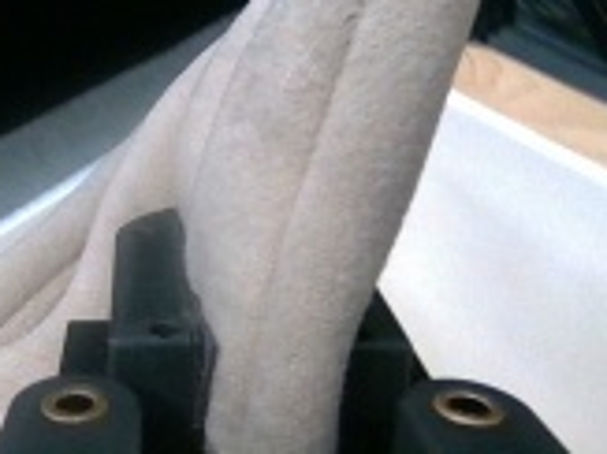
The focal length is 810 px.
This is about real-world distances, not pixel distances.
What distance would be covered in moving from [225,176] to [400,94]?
0.020 m

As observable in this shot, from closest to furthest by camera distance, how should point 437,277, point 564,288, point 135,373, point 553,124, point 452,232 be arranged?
point 135,373 < point 564,288 < point 452,232 < point 437,277 < point 553,124

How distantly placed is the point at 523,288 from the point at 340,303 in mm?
181

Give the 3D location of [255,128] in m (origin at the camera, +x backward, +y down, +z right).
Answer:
(-0.083, -0.010, -0.005)

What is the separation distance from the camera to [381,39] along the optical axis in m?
0.079

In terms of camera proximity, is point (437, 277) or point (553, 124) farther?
point (553, 124)

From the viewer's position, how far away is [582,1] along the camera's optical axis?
53.04 inches

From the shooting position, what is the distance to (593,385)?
9.83 inches

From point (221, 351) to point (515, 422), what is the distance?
2.8cm

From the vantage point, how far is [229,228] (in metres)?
0.085

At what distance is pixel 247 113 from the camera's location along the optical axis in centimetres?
8.4

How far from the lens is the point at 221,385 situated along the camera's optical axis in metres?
0.082

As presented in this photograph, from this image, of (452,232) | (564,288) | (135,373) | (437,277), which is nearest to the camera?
(135,373)

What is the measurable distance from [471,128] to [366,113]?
0.159m

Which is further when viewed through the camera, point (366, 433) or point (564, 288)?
point (564, 288)

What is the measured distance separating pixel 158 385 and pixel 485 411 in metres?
0.031

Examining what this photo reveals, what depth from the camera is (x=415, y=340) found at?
32.1 centimetres

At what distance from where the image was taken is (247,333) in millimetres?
82

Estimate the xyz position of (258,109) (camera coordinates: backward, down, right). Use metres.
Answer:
(-0.083, -0.012, -0.005)

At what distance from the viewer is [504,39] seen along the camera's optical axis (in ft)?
4.800

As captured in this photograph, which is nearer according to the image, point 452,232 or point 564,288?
point 564,288

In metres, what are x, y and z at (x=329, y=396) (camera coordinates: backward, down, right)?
(-0.081, 0.017, 0.002)
